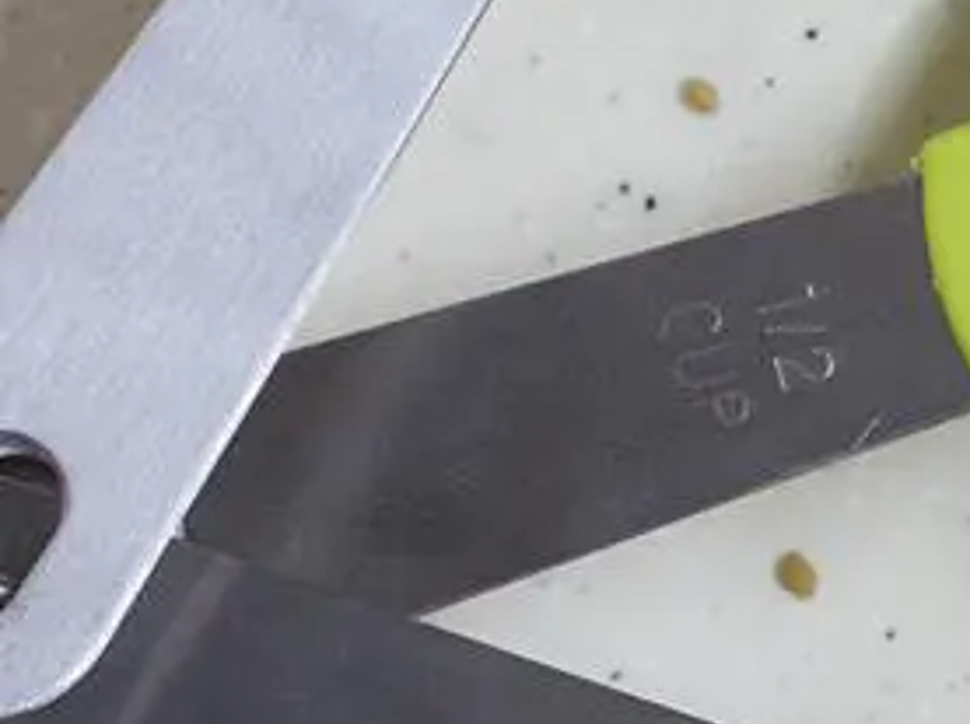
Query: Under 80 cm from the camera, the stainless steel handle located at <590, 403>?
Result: Yes
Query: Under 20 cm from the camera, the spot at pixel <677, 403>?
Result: No
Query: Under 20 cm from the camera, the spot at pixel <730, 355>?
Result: No
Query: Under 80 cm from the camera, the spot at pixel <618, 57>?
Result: Yes
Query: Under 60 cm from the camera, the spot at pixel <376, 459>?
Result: Yes
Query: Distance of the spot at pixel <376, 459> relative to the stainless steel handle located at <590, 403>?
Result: Just about 18 mm.
